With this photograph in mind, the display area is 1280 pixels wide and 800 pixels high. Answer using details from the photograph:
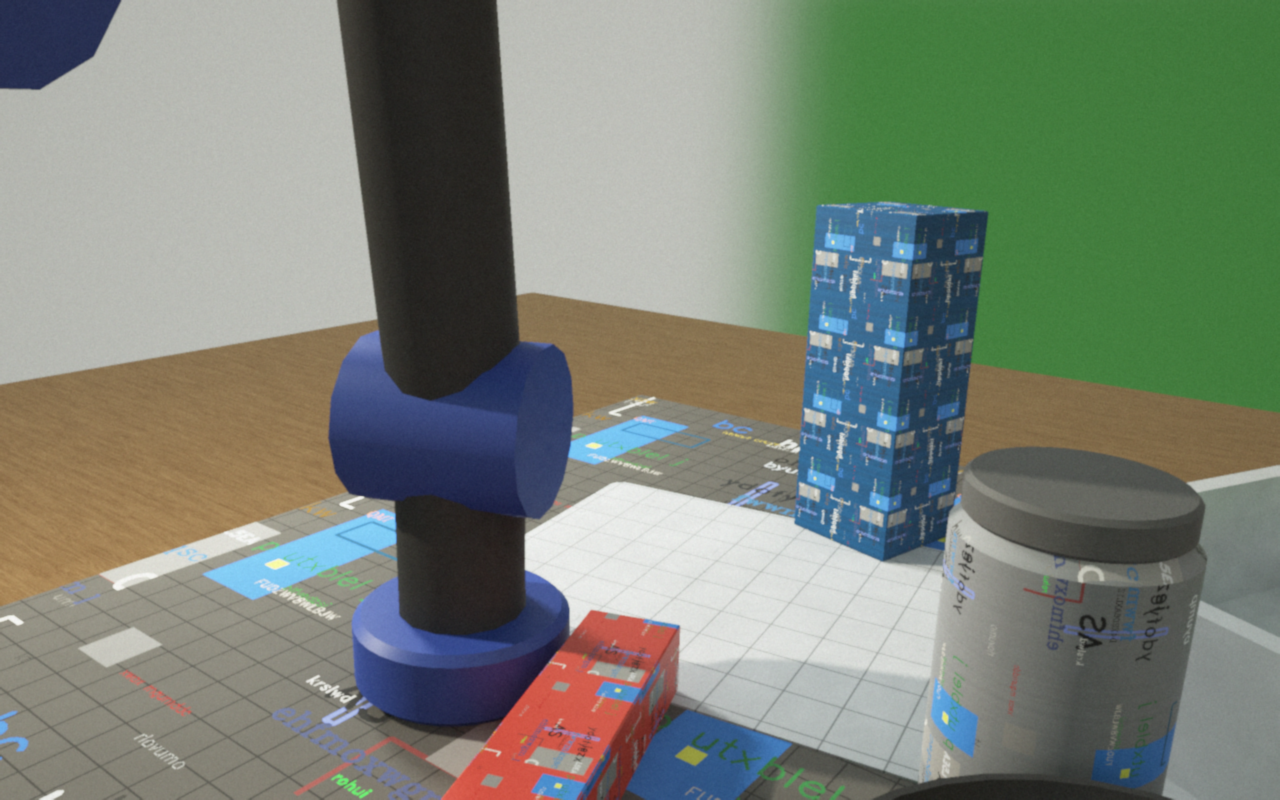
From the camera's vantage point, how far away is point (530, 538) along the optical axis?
0.636 m

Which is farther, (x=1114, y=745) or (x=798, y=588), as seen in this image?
(x=798, y=588)

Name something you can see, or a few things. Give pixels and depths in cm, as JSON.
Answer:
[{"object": "jar", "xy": [1064, 619], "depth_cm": 32.0}]

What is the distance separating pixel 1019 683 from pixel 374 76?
12.12 inches

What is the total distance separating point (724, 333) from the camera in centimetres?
560.5

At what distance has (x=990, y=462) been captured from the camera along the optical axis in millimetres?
363

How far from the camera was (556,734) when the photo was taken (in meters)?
0.377

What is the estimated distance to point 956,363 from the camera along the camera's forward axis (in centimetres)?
61.6

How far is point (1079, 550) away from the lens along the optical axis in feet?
1.037

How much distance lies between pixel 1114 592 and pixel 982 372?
479.9cm

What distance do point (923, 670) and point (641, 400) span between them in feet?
1.651

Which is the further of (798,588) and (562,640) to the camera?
(798,588)

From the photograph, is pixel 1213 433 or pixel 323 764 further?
pixel 1213 433

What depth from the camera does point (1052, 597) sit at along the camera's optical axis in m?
0.320

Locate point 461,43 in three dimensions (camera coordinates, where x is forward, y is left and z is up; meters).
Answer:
(0.362, 0.064, 0.129)

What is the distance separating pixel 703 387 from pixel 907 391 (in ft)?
12.701

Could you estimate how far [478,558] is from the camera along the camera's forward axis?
0.439 m

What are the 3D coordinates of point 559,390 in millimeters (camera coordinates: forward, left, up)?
(453, 36, 4)
